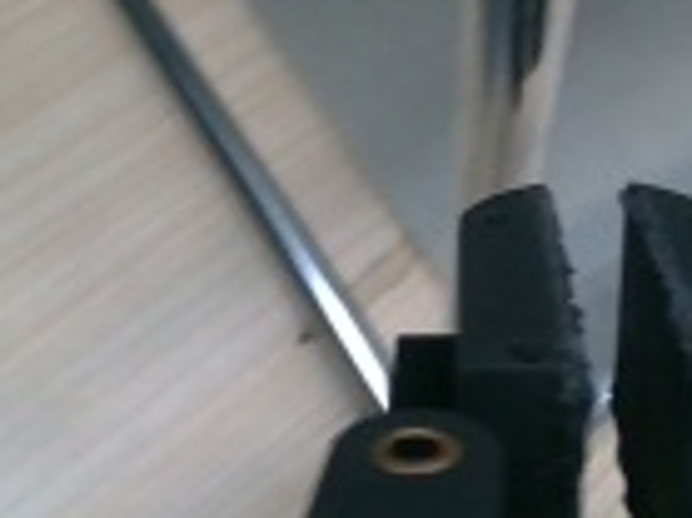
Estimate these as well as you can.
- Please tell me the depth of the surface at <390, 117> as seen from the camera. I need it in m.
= 0.275
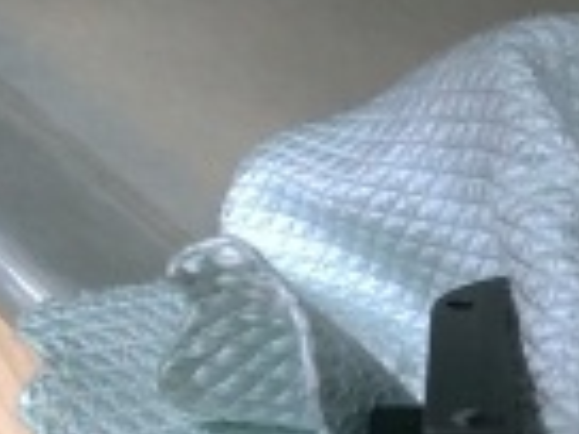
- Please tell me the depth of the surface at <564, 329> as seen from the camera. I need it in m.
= 0.085
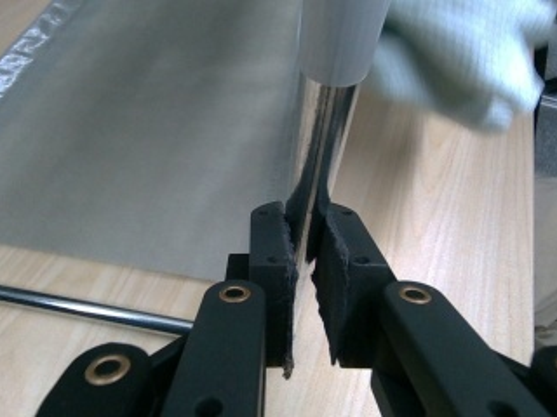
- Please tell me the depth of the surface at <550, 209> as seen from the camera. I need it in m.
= 0.338
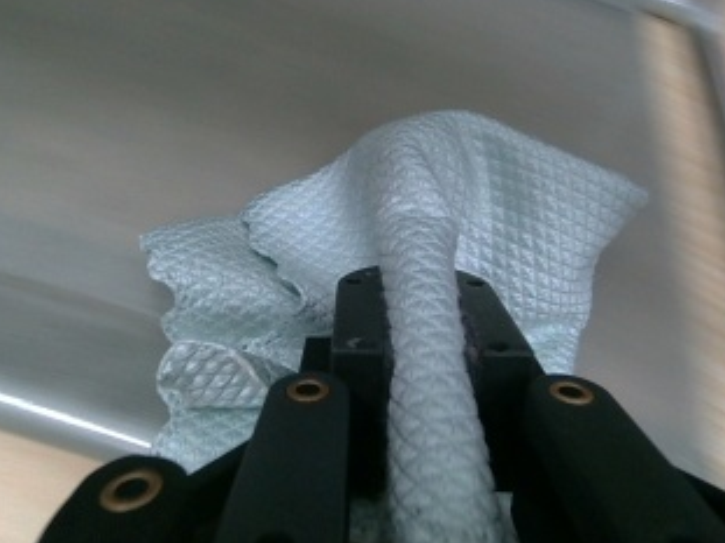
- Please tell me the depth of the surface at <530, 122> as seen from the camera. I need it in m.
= 0.177
